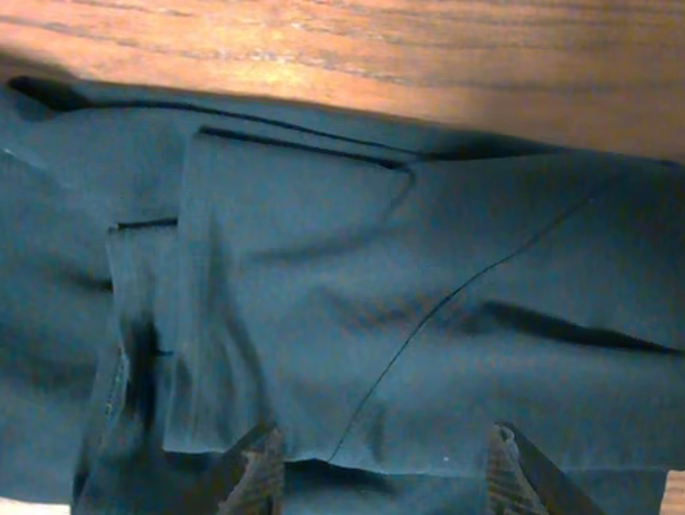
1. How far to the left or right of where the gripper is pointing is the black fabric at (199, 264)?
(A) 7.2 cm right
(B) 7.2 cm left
B
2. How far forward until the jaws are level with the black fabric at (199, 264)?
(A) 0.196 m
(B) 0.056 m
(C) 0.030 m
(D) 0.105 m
D
